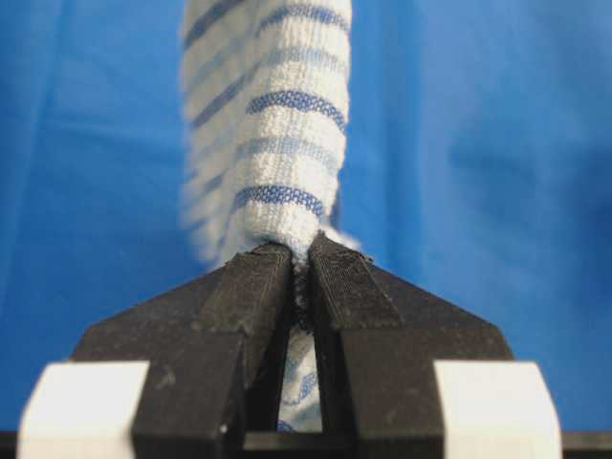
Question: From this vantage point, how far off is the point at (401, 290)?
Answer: 111 millimeters

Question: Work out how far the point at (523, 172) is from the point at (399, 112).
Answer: 114 millimeters

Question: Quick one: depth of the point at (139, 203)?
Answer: 463 millimeters

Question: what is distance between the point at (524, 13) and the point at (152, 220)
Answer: 391 millimeters

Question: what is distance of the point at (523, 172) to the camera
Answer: 502 millimeters

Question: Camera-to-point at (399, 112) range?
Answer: 514 millimeters

